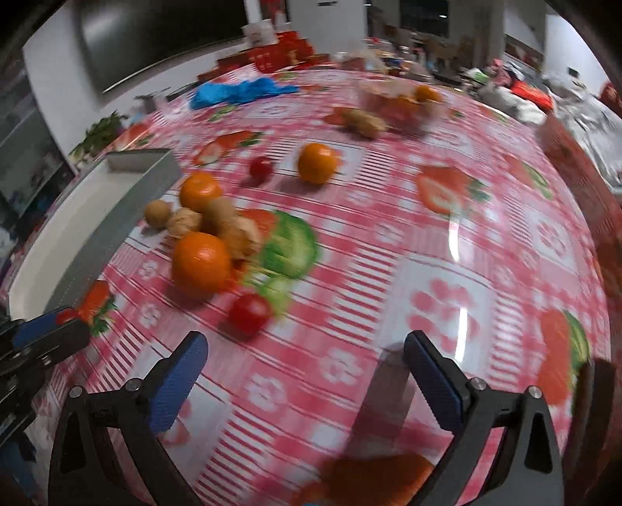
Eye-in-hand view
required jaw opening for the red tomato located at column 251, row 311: 2.0 cm
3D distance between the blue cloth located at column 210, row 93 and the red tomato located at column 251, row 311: 49.8 cm
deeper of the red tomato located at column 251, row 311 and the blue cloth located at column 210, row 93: the blue cloth
